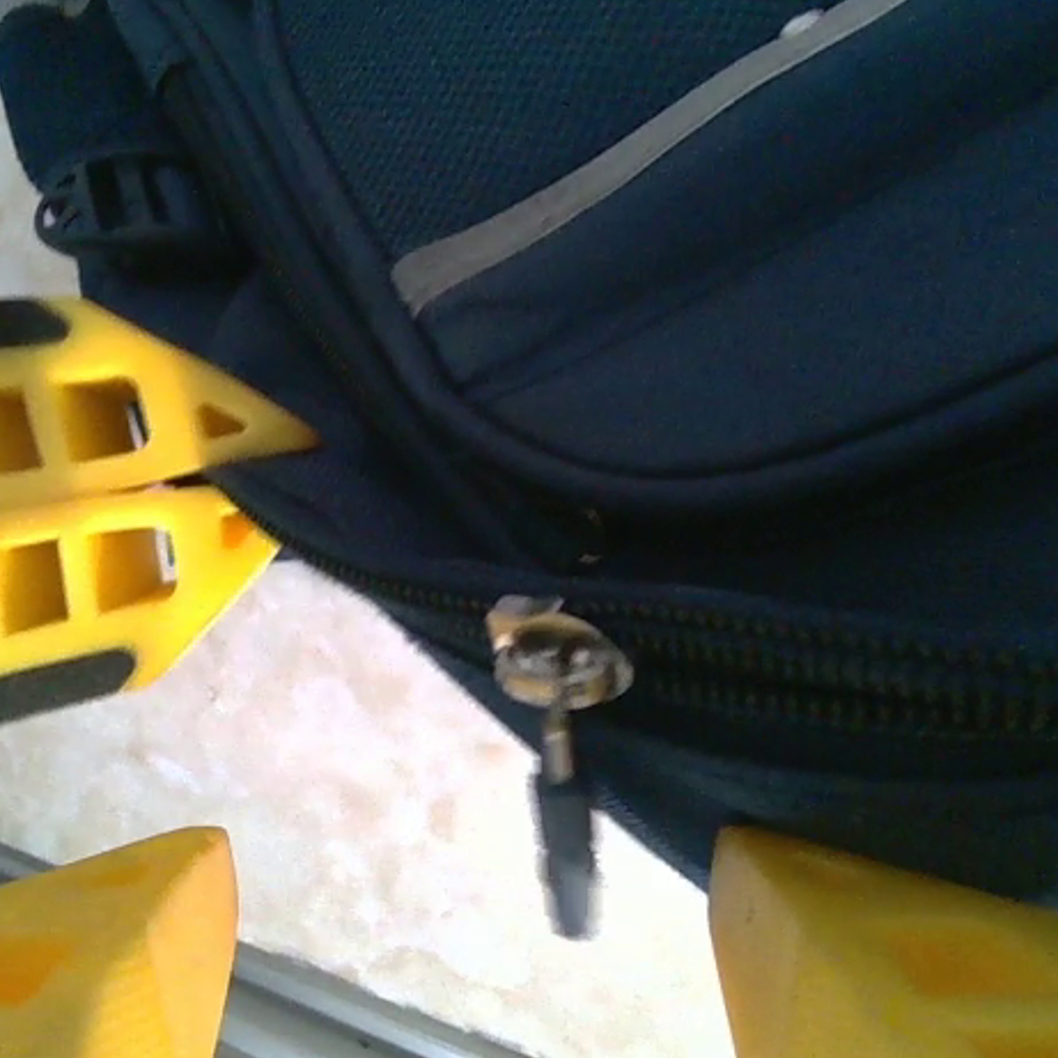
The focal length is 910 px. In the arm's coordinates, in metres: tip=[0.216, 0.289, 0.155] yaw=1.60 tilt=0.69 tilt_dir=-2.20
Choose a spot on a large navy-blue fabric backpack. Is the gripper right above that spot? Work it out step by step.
Large navy-blue fabric backpack: pixel (735, 320)
Spot straight below the gripper: (801, 649)
Offset right in the picture ≈ 0.017 m (measured in the arm's xy plane; from this camera angle, the point appears left of the landing spot)
Offset up in the picture ≈ 0.060 m
Picture right, in the arm's axes = (cos(yaw), sin(yaw)) = (cos(1.60), sin(1.60)) = (-0.029, 1.000)
Picture up, in the arm's axes = (-sin(yaw), cos(yaw)) = (-1.000, -0.029)
Move = offset right × picture right + offset up × picture up = 0.017 × (-0.029, 1.000) + 0.060 × (-1.000, -0.029) = (-0.060, 0.015) m
Goal = tip + move = (0.216, 0.289) + (-0.060, 0.015) = (0.156, 0.304) m
Length of the move = √((-0.060)² + 0.015²) = 0.062 m
Lined up (within 0.02 m)? 0.062 ≥ 0.02, so no
